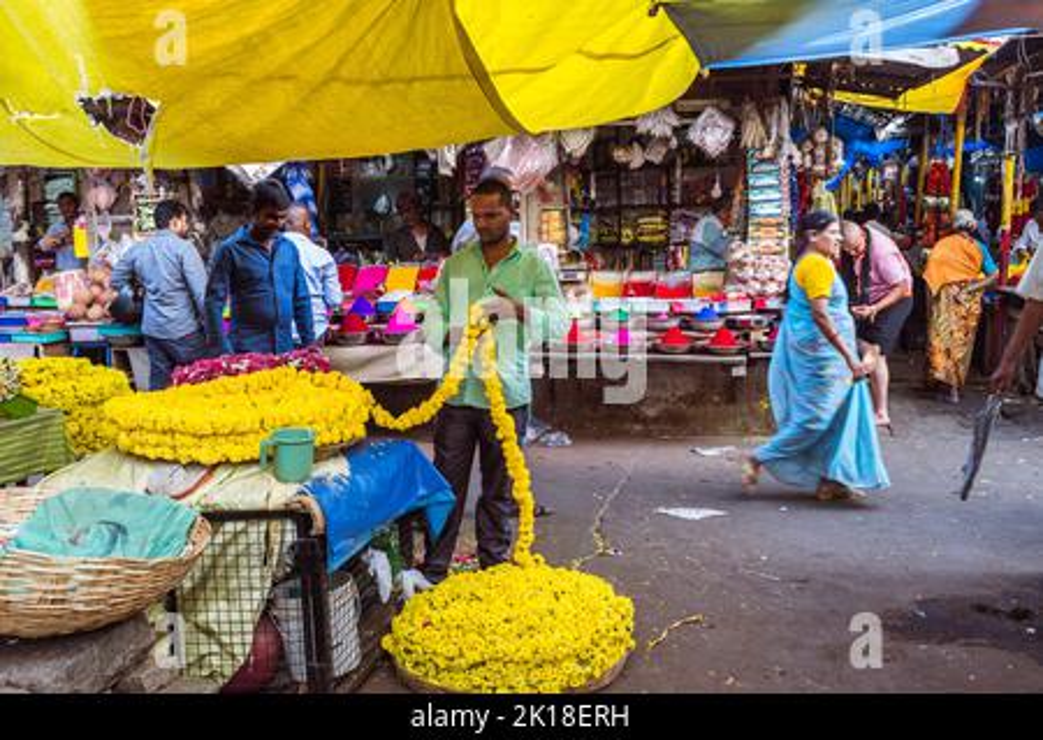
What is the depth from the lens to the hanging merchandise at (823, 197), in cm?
954.3
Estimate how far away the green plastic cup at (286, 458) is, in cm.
339.1
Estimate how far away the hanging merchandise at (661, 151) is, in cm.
947.7
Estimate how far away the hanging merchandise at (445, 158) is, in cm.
930.5
